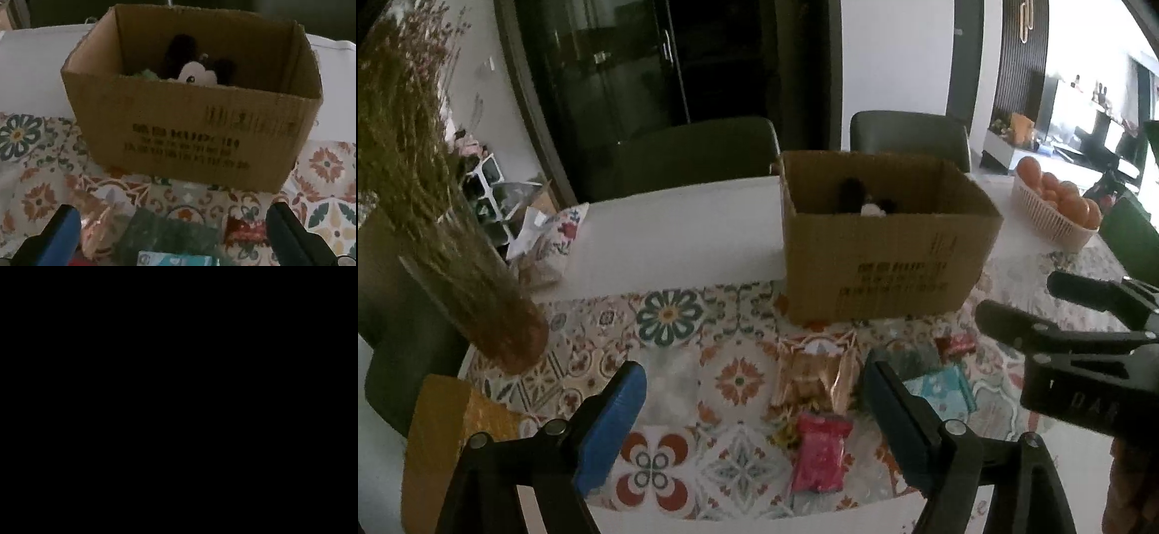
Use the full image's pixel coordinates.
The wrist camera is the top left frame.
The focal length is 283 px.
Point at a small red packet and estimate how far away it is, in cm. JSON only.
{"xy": [245, 229], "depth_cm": 27.3}
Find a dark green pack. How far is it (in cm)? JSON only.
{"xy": [167, 234], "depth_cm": 26.7}
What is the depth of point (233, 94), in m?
0.208
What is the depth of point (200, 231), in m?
0.270
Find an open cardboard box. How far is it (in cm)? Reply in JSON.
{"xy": [190, 132], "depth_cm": 25.4}
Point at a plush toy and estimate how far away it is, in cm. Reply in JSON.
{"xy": [199, 72], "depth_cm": 32.6}
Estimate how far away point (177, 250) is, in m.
0.258
